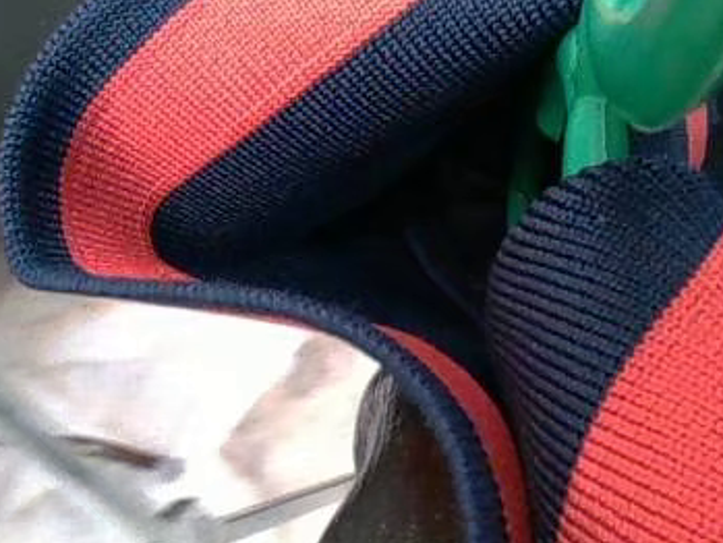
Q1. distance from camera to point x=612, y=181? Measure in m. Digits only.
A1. 0.061

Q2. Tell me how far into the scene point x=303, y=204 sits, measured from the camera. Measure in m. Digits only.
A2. 0.081

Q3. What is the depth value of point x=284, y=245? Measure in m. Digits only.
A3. 0.086

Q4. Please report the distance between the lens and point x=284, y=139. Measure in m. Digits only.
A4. 0.076

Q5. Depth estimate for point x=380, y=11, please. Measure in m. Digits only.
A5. 0.071

